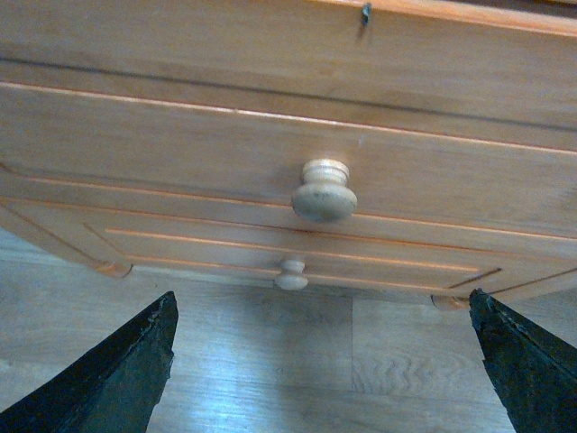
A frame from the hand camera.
sideways and up-down end effector shift to the round knob located at [323, 200]:
Right: 0 centimetres, then up: 1 centimetre.
the round knob located at [323, 200] along-axis offset from fingertips:
4 centimetres.
